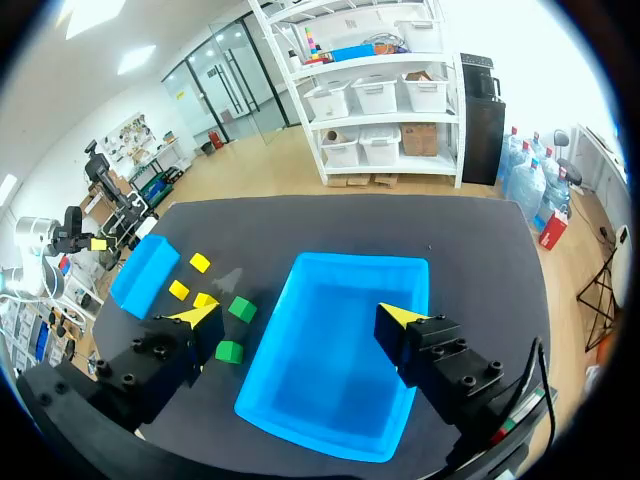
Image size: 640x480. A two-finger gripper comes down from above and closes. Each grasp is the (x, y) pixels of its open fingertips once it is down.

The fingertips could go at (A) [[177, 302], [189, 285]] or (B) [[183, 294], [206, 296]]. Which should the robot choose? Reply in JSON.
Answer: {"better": "A", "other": "finger_hits_object"}

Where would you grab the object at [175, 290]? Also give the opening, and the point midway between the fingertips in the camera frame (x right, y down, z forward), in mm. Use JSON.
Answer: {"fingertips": [[176, 302], [188, 283]], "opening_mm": 54, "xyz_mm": [-285, 136, 410]}

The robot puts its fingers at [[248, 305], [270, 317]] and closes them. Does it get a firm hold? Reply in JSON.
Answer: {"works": false, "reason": "finger_hits_object"}

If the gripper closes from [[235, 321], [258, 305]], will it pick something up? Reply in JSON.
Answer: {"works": true}

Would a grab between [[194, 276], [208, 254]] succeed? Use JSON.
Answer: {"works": true}

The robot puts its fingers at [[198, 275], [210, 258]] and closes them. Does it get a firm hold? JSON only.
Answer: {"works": true}

